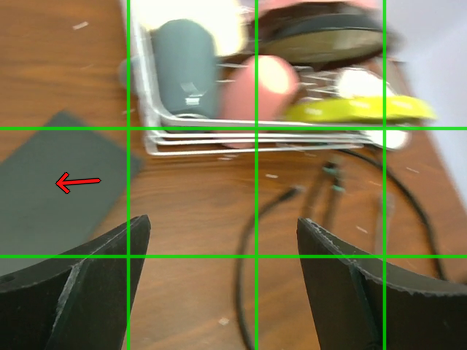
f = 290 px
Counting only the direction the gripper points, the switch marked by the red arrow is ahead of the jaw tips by 94 millimeters.
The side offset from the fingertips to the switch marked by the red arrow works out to 161 millimeters to the left.
